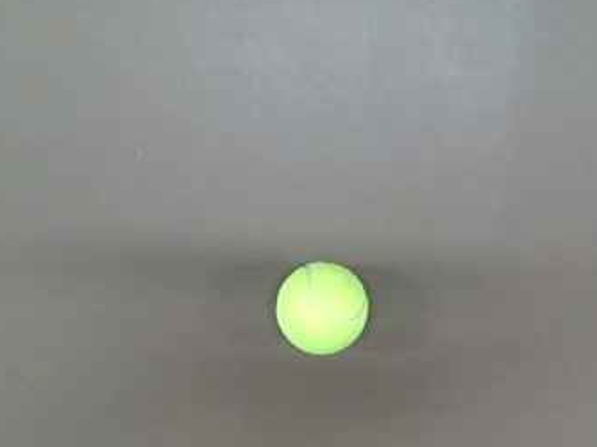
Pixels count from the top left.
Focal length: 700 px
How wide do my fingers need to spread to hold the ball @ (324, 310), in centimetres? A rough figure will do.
6cm.

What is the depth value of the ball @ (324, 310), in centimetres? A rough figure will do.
44cm.

